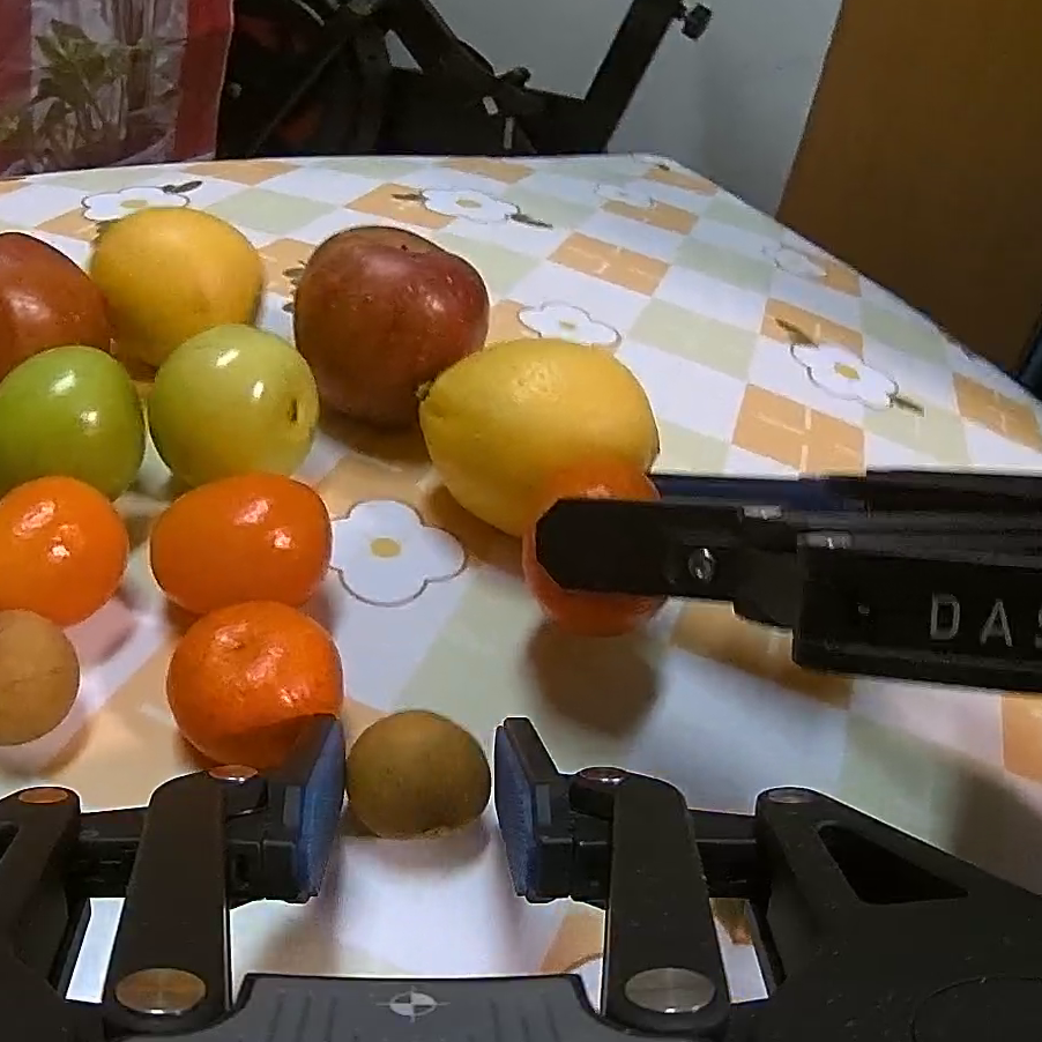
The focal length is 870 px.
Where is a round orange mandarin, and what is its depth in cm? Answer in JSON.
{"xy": [253, 679], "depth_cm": 16.0}
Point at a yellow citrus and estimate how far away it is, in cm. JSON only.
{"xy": [176, 282], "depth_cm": 26.5}
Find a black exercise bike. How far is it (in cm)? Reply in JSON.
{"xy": [414, 14], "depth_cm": 114.7}
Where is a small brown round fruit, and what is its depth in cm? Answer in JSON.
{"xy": [416, 773], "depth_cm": 15.2}
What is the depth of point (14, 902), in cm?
7.1
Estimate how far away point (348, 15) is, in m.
1.14
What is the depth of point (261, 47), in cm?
124.0
